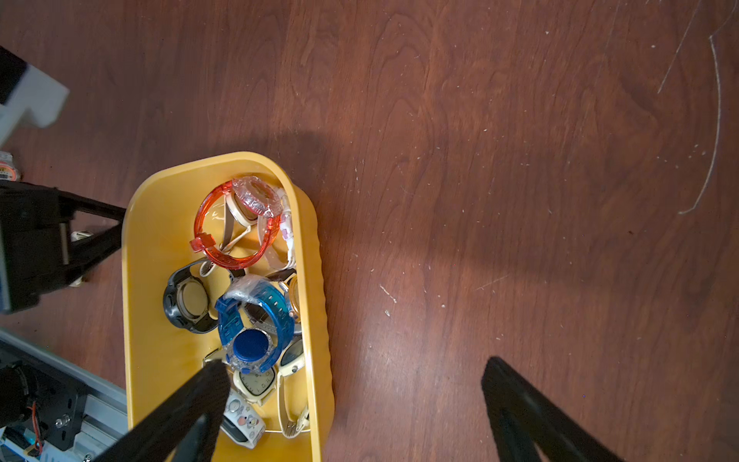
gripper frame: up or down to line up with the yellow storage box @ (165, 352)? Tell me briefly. Go down.
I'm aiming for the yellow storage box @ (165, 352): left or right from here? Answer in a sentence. The lateral correction needed for the yellow storage box is to the left.
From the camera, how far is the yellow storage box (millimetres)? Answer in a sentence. Along the camera's viewing axis, the yellow storage box is 224mm out.
